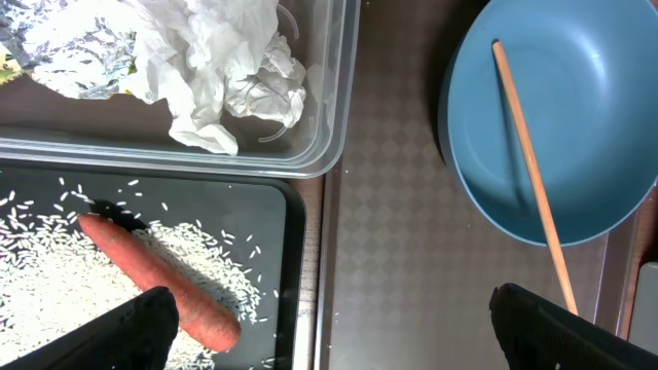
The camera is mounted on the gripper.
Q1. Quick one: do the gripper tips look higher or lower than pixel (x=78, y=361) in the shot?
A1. Higher.

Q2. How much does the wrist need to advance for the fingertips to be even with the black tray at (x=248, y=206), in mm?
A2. Around 145 mm.

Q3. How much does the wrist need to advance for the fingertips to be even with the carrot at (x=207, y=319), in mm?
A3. Around 92 mm.

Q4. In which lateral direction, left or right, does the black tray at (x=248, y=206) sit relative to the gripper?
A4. Left.

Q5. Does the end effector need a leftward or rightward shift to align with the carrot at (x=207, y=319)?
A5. Left.

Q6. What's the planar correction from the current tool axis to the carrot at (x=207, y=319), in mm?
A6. Left: 84 mm and down: 109 mm.

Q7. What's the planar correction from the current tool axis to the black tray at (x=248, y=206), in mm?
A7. Left: 61 mm and down: 51 mm.

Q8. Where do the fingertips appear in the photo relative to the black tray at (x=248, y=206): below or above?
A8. Below.

